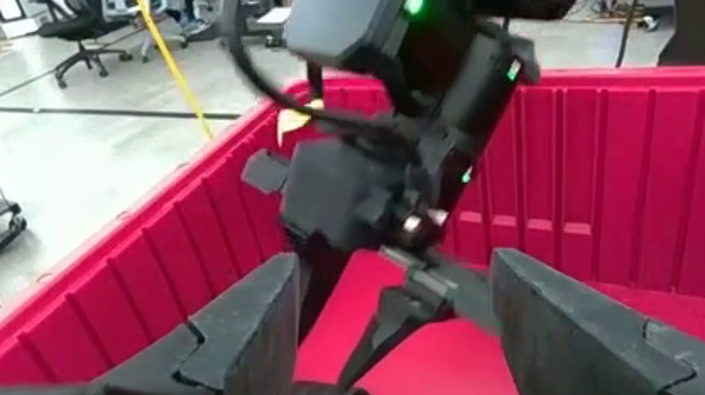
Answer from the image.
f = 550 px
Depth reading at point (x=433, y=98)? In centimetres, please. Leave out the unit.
26.7
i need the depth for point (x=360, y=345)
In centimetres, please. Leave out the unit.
29.8
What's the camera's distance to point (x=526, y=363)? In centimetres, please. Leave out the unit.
9.1
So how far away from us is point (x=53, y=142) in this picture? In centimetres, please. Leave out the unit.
332.7
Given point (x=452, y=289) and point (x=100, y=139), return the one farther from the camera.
point (x=100, y=139)
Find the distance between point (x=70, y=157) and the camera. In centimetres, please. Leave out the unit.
311.3
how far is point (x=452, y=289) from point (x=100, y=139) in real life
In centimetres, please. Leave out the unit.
339.0
